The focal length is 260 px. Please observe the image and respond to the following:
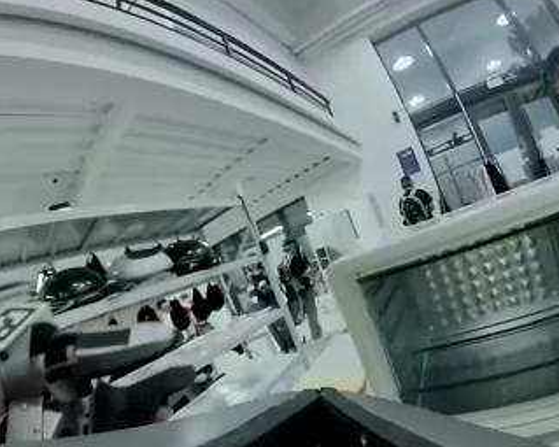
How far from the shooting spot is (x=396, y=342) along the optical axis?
0.311 meters

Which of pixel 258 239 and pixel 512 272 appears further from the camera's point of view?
pixel 258 239

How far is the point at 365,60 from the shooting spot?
13.854 ft

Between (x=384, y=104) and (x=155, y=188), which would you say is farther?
(x=384, y=104)

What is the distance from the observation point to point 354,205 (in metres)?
4.398

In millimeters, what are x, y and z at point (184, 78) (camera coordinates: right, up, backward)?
(-667, 1011, -1764)

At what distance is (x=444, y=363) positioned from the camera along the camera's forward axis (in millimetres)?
348

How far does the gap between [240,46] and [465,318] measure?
11.374ft

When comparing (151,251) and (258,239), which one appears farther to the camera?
(258,239)

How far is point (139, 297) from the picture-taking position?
1121 mm

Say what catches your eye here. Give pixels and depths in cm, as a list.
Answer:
- oven (533,290): 33.4 cm

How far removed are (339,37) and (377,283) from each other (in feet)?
17.356

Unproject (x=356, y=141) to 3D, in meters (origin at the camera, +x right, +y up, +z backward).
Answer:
(1.262, 1.418, -4.332)

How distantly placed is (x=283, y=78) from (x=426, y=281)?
12.395 ft

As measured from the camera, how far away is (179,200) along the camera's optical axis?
1509 mm

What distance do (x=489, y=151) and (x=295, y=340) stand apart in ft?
12.896

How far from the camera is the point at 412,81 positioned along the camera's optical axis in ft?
12.876

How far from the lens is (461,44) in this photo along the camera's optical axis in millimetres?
3411
